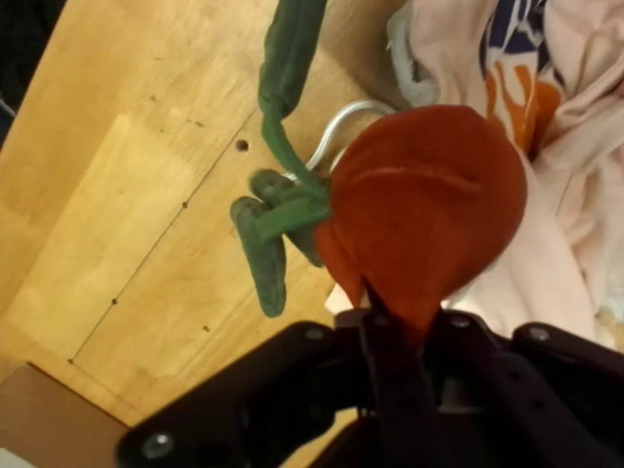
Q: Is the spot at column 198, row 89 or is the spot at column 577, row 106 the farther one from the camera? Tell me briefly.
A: Probably the spot at column 198, row 89.
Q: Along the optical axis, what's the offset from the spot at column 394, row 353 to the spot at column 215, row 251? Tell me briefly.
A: By about 26.9 centimetres.
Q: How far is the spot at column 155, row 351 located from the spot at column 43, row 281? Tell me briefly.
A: About 11.9 centimetres, straight-line.
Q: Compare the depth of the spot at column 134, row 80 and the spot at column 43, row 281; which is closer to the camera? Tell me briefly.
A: The spot at column 134, row 80 is the nearer one.
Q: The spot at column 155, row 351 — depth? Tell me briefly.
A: Approximately 43.5 centimetres.
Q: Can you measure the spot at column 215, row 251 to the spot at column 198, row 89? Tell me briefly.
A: 12.3 centimetres
